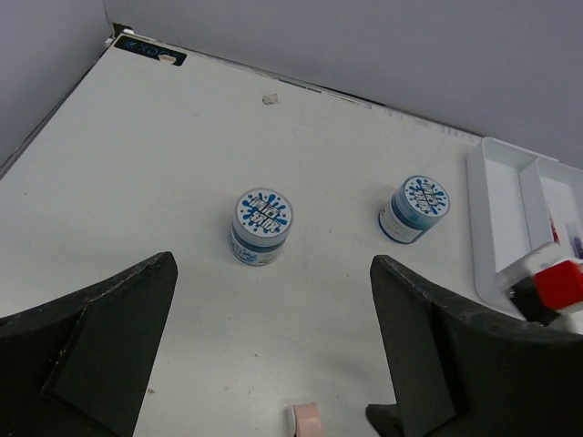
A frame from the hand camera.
Measured only along the gripper's pointing direction, how far away from the fingertips is the blue-lidded jar located at (417, 205)?
approximately 21 centimeters
How far do I need to slide sideways to line up with the blue-lidded jar located at (417, 205)?
right by 16 centimeters
